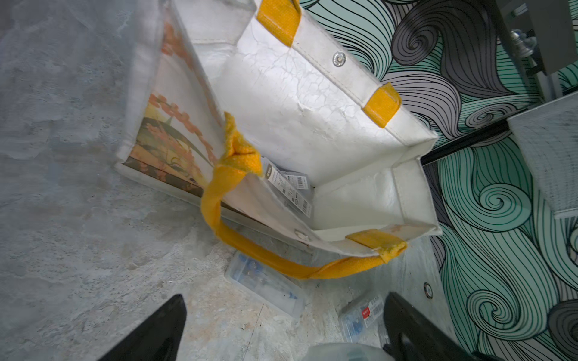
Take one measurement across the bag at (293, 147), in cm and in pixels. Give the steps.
Actual span ≈ 24.7 cm
Edge pixels: (140, 29), (412, 239)
Apparent span = √((412 - 140)² + (239 - 29)²) = 344 px
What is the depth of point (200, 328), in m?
0.241
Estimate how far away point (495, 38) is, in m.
0.456
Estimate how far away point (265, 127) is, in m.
0.287
